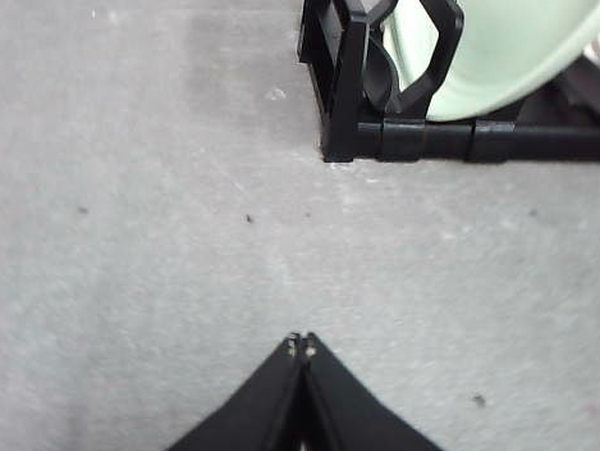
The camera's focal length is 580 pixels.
Input: Work out how much farther pixel (x=211, y=41) lies from the camera than pixel (x=5, y=132) does. Answer in millimetres. Reply in plain English.
Output: by 94mm
Input: distance from camera to pixel (x=109, y=240)? Answer in millimetres. Reply in plain English.
Output: It's about 252mm away.
Input: So which is further, pixel (x=18, y=160) or pixel (x=306, y=63)? Reply in plain English.
Output: Pixel (x=306, y=63) sits farther back.
Input: Calculate the distance from pixel (x=211, y=41) to pixel (x=45, y=227). Answer in millimetres. Reply in plain English.
Output: ~190mm
Input: Along the viewing direction, how far away is pixel (x=305, y=217)? Answer in millimetres. Reply in plain English.
Output: Close to 278mm.
Input: What distance is pixel (x=45, y=227) from the camera at? Answer in millimetres. Reply in plain English.
Output: It's roughly 253mm from the lens.
